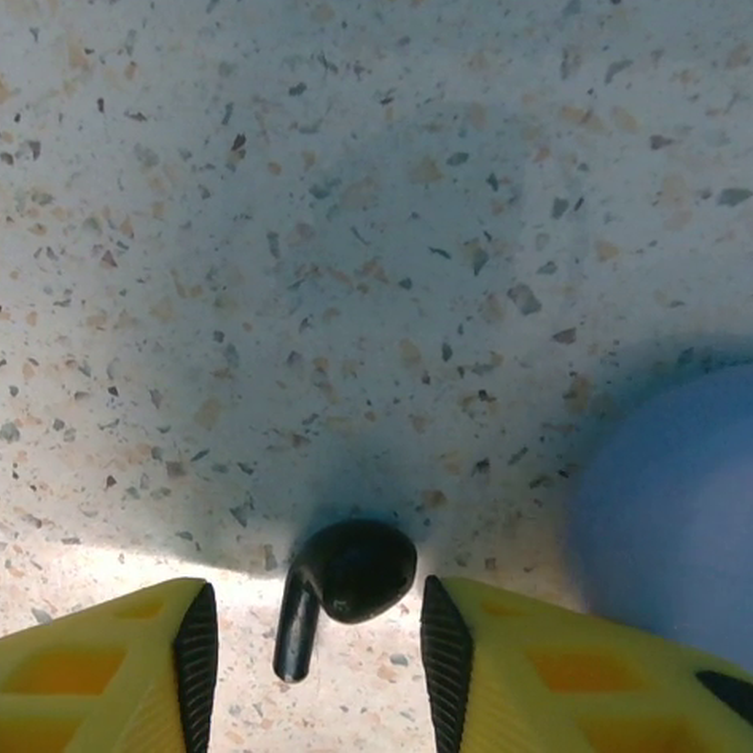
Which direction would be a mistaken instruction for sliding from the black earbud at (355,570) over to the blurry bluish blob in this image, left or right? Answer: Left.
If the blurry bluish blob tows the black earbud at (355,570) behind it, which way is the pair heading in the image, right or left? Answer: Right.
